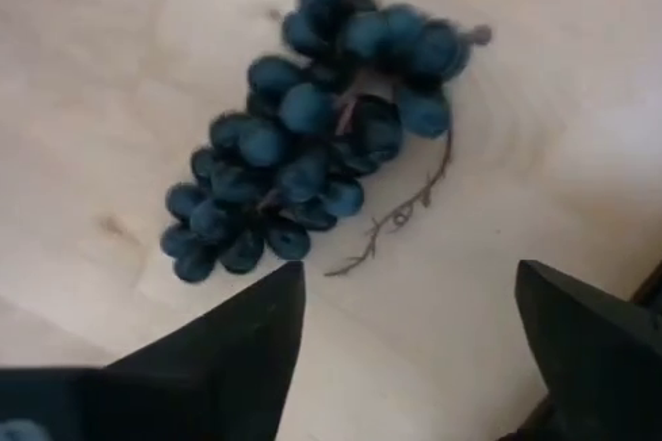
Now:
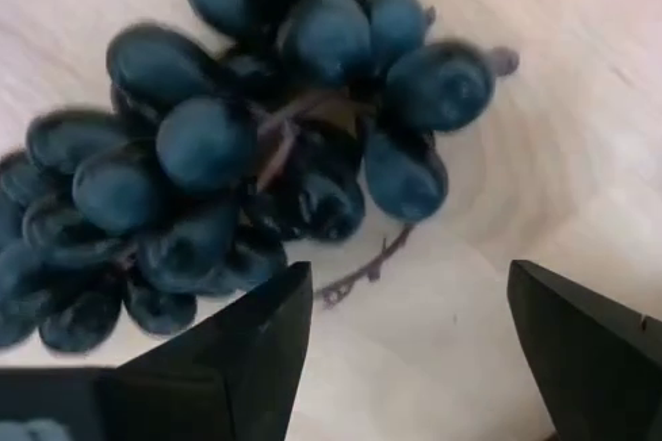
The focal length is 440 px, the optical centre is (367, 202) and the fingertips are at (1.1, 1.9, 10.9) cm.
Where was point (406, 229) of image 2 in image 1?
[444, 164]
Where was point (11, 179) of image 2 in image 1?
[199, 163]
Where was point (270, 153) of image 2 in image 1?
[339, 115]
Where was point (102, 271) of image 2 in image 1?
[251, 213]
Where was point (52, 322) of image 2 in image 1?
[226, 257]
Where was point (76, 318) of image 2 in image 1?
[239, 253]
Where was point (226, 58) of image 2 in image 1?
[309, 68]
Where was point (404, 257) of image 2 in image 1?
[446, 185]
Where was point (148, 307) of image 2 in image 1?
[281, 238]
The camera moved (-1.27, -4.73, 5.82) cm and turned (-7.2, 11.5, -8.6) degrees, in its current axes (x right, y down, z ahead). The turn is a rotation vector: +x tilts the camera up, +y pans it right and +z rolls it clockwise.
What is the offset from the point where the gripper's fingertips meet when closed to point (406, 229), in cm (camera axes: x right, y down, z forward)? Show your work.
Same point in image 1: (444, 164)
Lens distortion: small
Without the rotation = (444, 164) rotated by (7.2, -11.5, 8.6) degrees = (365, 114)
Shift in y = 114 - 229 = -115 px
Pixels from centre = 114 - 202 = -88 px
Depth = (focal length × move down - pixels from centre × move ahead) / shift = (440 × (-4.73) - (-88) × 5.82) / (-115) = (-2081.2 - (-512.16)) / (-115) = -1569.04 / (-115) = 13.6 cm
Right of the camera = (x - centre x) × depth / focal length = (406 - 367) × 13.6 / 440 = 1.2 cm
Down from the camera = (y - centre y) × depth / focal length = (229 - 202) × 13.6 / 440 = 0.8 cm
Offset = (right, down, depth) - fingertips = (1.2, 0.8, 13.6) - (1.1, 1.9, 10.9) = (0.1, -1.1, 2.7) cm
Between the fingers? no
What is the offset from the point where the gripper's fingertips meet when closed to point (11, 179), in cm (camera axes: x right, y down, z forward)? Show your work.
Same point in image 1: (199, 163)
Lens distortion: small
Without the rotation = (199, 163) rotated by (7.2, -11.5, 8.6) degrees = (96, 64)
Shift in y = 64 - 179 = -115 px
Pixels from centre = 64 - 202 = -138 px
Depth = (focal length × move down - pixels from centre × move ahead) / shift = (440 × (-4.73) - (-138) × 5.82) / (-115) = (-2081.2 - (-803.16)) / (-115) = -1278.04 / (-115) = 11.1 cm
Right of the camera = (x - centre x) × depth / focal length = (11 - 367) × 11.1 / 440 = -9.0 cm
Down from the camera = (y - centre y) × depth / focal length = (179 - 202) × 11.1 / 440 = -0.6 cm
Offset = (right, down, depth) - fingertips = (-9.0, -0.6, 11.1) - (1.1, 1.9, 10.9) = (-10.1, -2.5, 0.2) cm
Between the fingers? no
